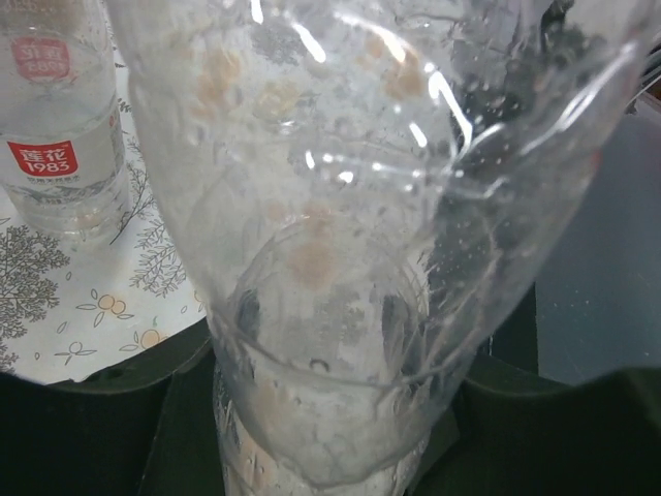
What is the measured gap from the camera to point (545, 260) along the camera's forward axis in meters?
0.434

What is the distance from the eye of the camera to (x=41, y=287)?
24.6cm

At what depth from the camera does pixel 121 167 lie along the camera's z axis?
23.7 cm

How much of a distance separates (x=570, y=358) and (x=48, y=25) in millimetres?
462

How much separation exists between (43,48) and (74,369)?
175 mm

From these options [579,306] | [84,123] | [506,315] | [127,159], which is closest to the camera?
[84,123]

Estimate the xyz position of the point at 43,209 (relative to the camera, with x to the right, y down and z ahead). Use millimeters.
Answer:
(-152, -23, 219)

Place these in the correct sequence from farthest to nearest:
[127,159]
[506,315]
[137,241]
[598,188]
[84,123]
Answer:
[598,188]
[506,315]
[127,159]
[137,241]
[84,123]

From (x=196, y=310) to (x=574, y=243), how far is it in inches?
16.76

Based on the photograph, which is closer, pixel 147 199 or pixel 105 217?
pixel 105 217

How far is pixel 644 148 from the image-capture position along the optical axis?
21.32 inches

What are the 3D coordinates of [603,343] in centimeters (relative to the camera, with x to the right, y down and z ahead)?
(29.5, 9.6, 42.0)

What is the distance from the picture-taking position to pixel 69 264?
25.7cm

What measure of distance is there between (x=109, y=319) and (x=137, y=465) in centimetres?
22.0

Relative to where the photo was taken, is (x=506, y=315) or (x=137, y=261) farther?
(x=506, y=315)

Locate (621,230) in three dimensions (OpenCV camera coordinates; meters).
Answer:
(0.374, -0.026, 0.500)

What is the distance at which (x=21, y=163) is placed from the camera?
183 mm

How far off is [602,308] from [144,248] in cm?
46.5

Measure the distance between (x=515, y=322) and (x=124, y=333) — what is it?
1.093ft

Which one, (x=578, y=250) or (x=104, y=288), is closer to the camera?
(x=104, y=288)

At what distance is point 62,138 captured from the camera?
0.177 meters

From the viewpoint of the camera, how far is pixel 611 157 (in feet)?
1.711

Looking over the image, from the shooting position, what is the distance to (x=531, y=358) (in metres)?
0.371
